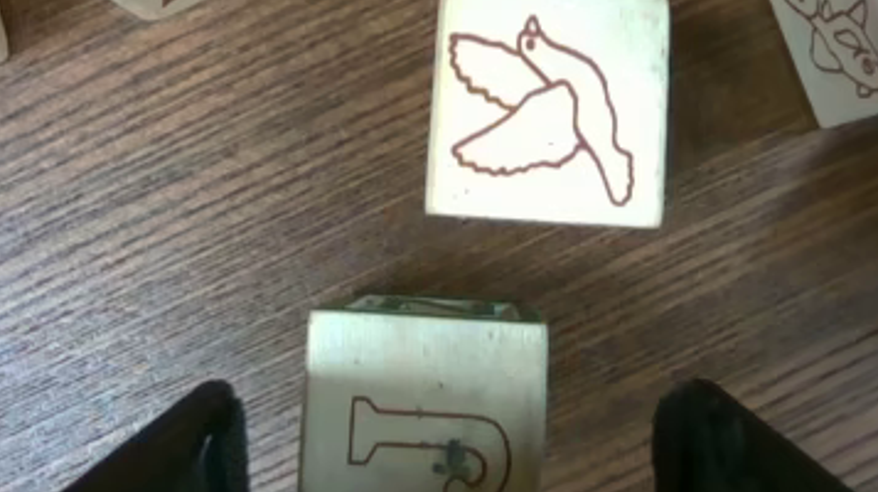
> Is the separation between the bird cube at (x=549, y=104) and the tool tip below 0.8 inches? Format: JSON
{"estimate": false}
